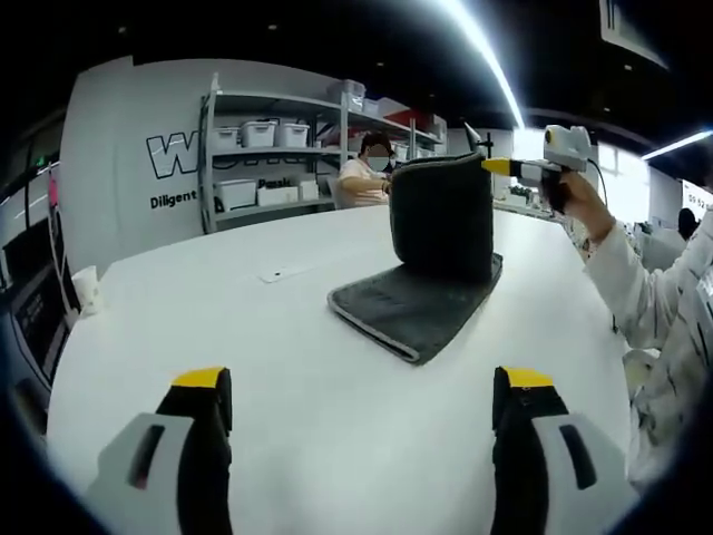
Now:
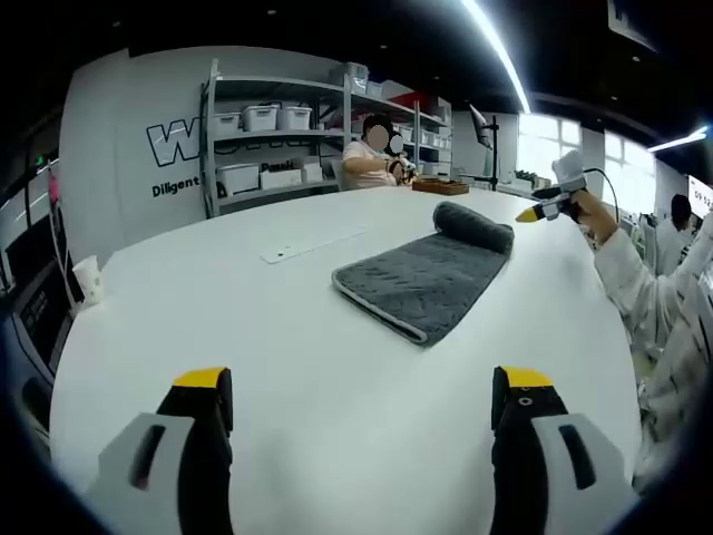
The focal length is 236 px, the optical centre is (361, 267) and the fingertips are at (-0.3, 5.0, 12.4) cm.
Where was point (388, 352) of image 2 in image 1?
[382, 371]
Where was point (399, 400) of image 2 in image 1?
[393, 416]
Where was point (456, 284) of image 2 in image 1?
[448, 305]
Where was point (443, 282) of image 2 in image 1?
[436, 303]
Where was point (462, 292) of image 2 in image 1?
[454, 313]
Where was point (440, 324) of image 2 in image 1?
[431, 344]
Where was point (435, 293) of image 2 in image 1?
[427, 314]
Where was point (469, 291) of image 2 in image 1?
[461, 312]
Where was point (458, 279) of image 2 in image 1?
[450, 300]
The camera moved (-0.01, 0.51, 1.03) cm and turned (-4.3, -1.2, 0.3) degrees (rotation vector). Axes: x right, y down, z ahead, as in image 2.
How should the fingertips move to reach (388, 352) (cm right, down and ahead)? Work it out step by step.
Match in image 1: (382, 371)
Lens distortion: small
Corrected for the turn = (382, 371) rotated by (4.3, 1.2, -0.3) degrees = (387, 351)
Shift in x = 387 - 388 = -1 px, too small to triangulate
Depth by eye ≈ 20.8 cm
Right of the camera ≈ 2.5 cm
Down from the camera ≈ 8.0 cm
Offset = (right, down, depth) - fingertips = (2.5, 8.0, 20.8) - (-0.3, 5.0, 12.4) = (2.8, 3.0, 8.4) cm
Between the fingers? no
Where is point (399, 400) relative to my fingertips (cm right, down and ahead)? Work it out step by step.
Match in image 1: (393, 416)
Lens distortion: too large to triangulate
Depth by eye ≈ 15.9 cm
Right of the camera ≈ 2.9 cm
Down from the camera ≈ 10.3 cm
Offset = (right, down, depth) - fingertips = (2.9, 10.3, 15.9) - (-0.3, 5.0, 12.4) = (3.2, 5.3, 3.5) cm
Between the fingers? no
